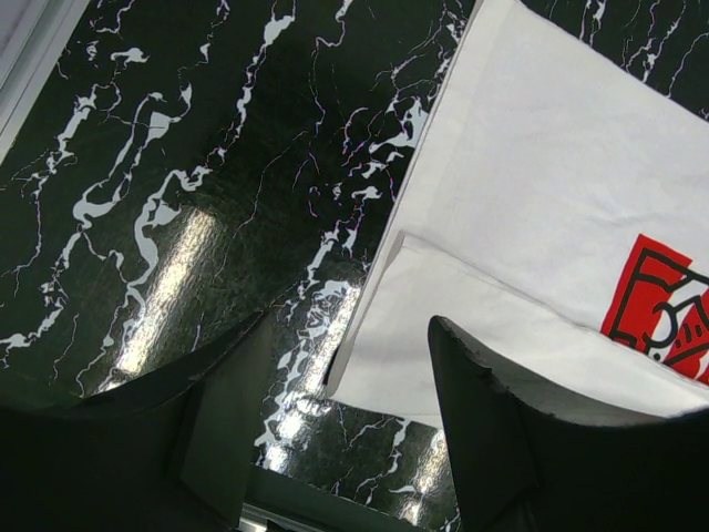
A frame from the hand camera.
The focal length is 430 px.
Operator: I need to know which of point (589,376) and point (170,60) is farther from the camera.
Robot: point (589,376)
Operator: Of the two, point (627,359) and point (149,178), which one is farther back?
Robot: point (627,359)
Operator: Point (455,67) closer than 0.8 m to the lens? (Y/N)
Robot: Y
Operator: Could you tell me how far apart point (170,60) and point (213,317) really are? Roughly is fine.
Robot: 0.18 m
